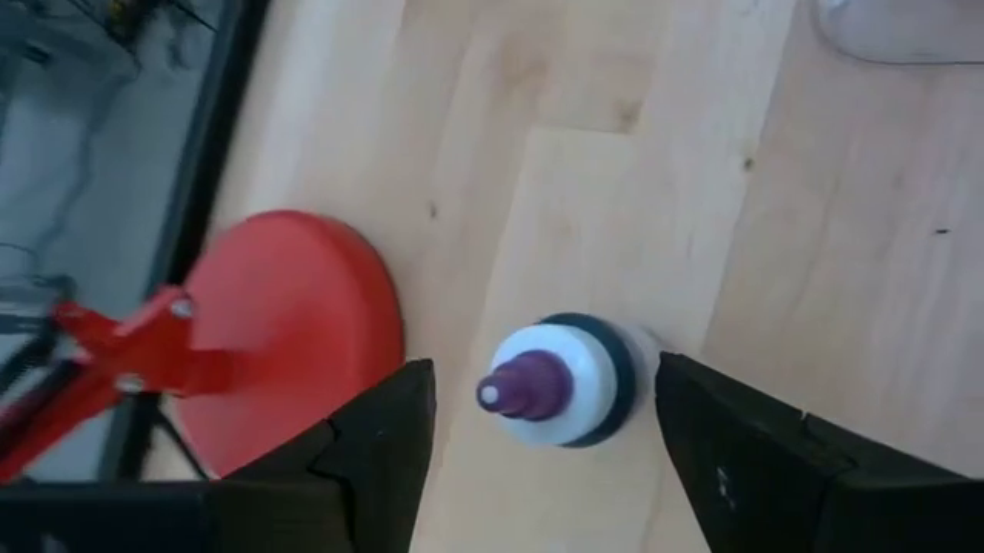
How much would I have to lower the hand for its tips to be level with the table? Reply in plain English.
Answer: The tips are 9.3 centimetres up.
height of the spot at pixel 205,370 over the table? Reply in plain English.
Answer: Its height is 4.5 centimetres.
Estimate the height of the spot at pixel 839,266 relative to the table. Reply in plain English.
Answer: It's 0.0 centimetres up.
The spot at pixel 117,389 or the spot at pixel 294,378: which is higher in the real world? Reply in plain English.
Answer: The spot at pixel 117,389 is higher.
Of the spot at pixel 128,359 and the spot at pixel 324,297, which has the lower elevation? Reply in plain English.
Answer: The spot at pixel 324,297 is lower.
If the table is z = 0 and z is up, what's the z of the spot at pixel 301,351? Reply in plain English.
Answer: Its height is 2.8 centimetres.
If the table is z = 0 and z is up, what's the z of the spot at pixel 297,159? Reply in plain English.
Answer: Its height is 0.0 centimetres.
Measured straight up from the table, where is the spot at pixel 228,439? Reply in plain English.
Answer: It's 2.9 centimetres up.
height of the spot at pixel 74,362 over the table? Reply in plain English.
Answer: Its height is 9.6 centimetres.
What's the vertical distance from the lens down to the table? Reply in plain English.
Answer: It's 19.7 centimetres up.
